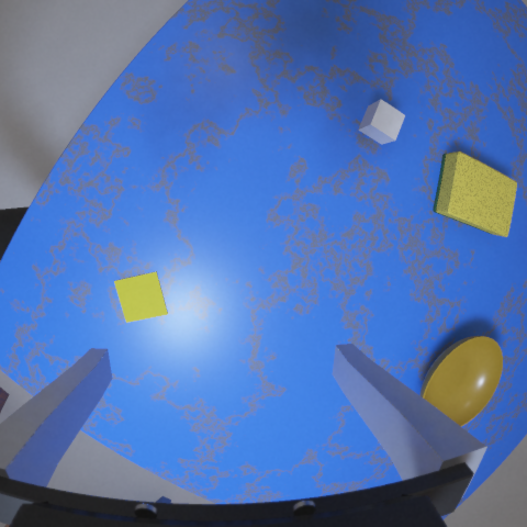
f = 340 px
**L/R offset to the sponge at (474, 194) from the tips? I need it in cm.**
To line the gripper up with the sponge at (474, 194), it needs to move 29 centimeters to the right.

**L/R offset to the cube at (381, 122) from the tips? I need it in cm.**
To line the gripper up with the cube at (381, 122), it needs to move 16 centimeters to the right.

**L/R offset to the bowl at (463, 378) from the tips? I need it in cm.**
To line the gripper up with the bowl at (463, 378), it needs to move 35 centimeters to the right.

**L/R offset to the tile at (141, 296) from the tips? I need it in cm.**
To line the gripper up with the tile at (141, 296), it needs to move 8 centimeters to the left.

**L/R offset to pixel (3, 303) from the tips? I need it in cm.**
To line the gripper up with pixel (3, 303), it needs to move 26 centimeters to the left.

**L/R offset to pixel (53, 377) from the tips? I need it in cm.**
To line the gripper up with pixel (53, 377), it needs to move 21 centimeters to the left.

